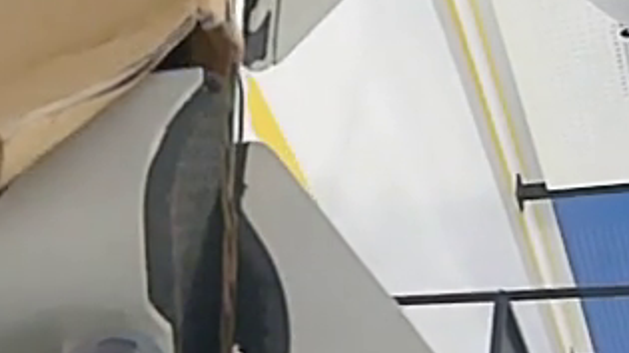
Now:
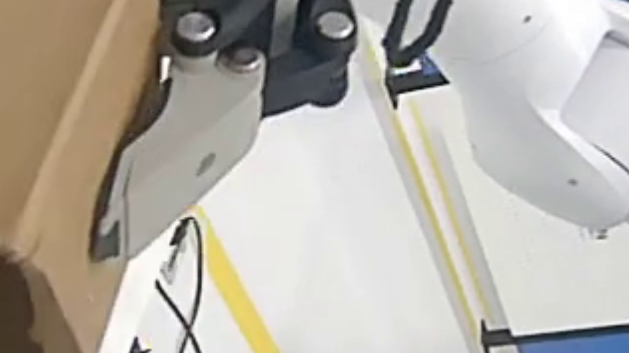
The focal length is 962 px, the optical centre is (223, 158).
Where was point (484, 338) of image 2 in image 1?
[519, 191]
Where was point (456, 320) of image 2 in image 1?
[492, 173]
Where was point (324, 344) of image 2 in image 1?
[357, 193]
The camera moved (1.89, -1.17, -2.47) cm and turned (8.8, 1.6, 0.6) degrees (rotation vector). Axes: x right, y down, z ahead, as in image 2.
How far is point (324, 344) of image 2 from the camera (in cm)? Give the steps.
Same point in image 1: (357, 193)
Lens distortion: small
Corrected for the turn = (357, 193) rotated by (-8.8, -1.6, -0.6) degrees = (333, 341)
Parallax in x = 333 − 324 = 9 px, too small to triangulate
Depth by eye ≈ 261.2 cm
